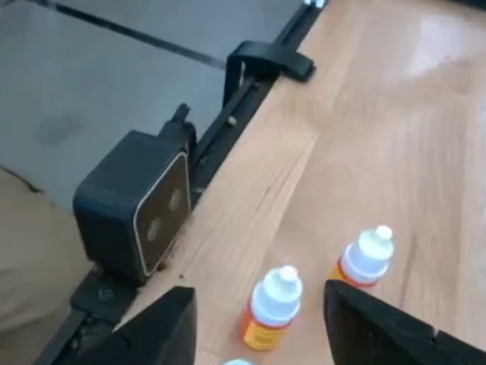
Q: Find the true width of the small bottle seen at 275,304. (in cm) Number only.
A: 1.7
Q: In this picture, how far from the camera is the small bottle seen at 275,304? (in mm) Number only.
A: 141
